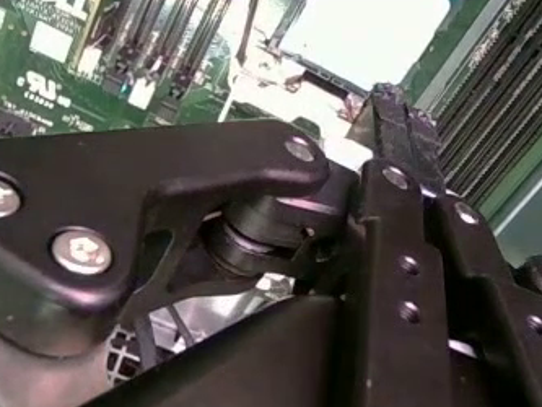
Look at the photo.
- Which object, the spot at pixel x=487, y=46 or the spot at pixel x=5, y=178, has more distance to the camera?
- The spot at pixel x=487, y=46.
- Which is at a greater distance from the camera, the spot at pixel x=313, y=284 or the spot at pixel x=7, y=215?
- The spot at pixel x=313, y=284.
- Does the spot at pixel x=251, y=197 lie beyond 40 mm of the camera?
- Yes.
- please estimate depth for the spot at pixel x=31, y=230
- 73 mm.
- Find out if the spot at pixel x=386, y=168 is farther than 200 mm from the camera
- No.
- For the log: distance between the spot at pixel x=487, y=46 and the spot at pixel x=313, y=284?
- 145 mm.
